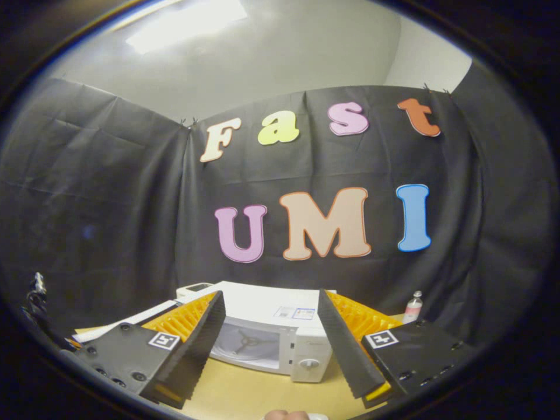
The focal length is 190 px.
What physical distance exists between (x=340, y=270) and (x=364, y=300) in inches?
7.96

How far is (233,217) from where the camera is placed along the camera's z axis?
86.8 cm

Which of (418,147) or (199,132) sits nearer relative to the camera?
(418,147)

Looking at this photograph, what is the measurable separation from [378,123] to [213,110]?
114.0 centimetres

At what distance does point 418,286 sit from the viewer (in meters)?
0.598

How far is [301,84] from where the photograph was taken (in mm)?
1182

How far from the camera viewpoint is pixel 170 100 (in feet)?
3.737

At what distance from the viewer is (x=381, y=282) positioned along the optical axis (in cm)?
65.4

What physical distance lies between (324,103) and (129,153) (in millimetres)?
1154

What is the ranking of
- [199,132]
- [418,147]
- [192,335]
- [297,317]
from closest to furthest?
[192,335], [297,317], [418,147], [199,132]

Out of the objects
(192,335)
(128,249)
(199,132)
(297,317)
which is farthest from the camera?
(199,132)

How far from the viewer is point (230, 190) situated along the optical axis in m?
0.893

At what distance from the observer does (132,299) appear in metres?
0.743

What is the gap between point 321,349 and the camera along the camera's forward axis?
0.850 feet

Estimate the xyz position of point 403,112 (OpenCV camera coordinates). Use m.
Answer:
(0.646, -0.578, 0.687)

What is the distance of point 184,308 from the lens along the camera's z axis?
9.8cm

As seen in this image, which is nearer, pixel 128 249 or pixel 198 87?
pixel 128 249

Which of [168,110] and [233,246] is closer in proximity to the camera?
[233,246]

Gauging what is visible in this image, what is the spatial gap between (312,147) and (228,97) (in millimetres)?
940

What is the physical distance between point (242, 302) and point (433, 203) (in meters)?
0.863

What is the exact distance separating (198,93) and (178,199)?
1025mm

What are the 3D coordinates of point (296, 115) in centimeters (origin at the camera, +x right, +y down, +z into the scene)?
(9.0, -55.5, 85.7)

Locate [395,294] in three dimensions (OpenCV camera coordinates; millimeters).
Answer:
(511, 411, 625)
